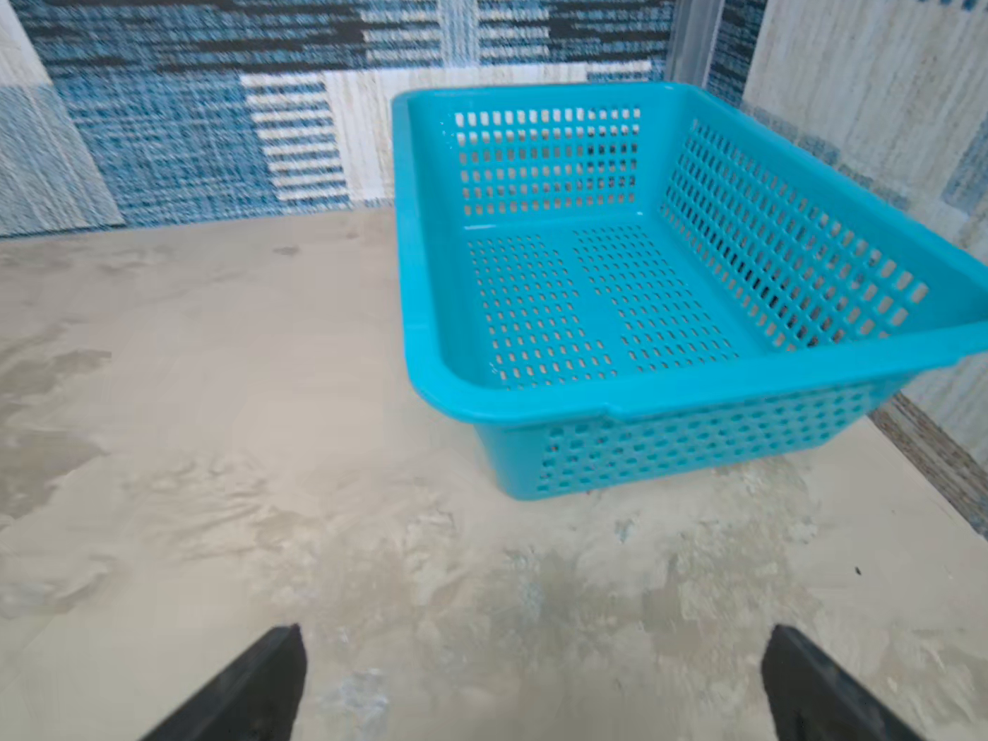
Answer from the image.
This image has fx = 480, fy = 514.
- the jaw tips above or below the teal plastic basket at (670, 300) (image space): Below
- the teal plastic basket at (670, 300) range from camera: 37 centimetres
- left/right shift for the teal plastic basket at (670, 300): Right by 11 centimetres
